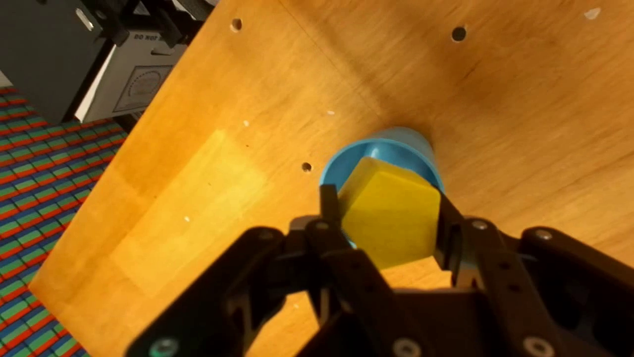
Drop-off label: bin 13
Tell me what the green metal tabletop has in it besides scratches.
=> The tabletop is actually bare wood with an orange-brown tone, and it has a few small round holes in it.
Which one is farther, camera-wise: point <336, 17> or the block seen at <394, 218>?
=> Point <336, 17>.
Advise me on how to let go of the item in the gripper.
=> Center it over the opening beneath it and lower it gently before opening the jaws, so it doesn't tip anything over.
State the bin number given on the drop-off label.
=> The drop-off label gives bin 13.
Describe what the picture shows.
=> A black gripper holds a yellow block over a blue cup on a wooden table, with a multicolored patterned floor and some boxes off to the side.
